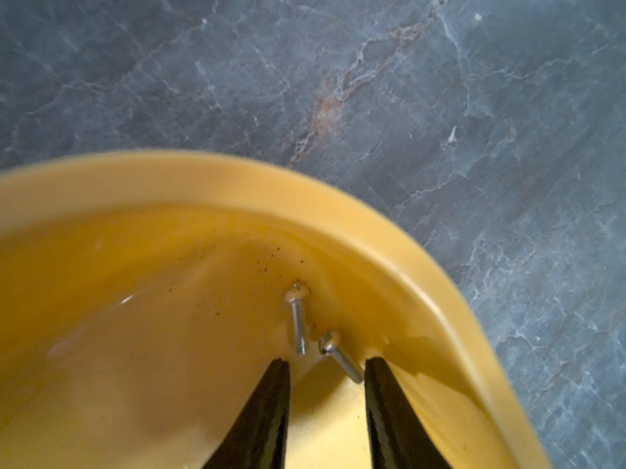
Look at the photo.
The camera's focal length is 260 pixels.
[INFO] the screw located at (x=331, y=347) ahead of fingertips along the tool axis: 0.006 meters
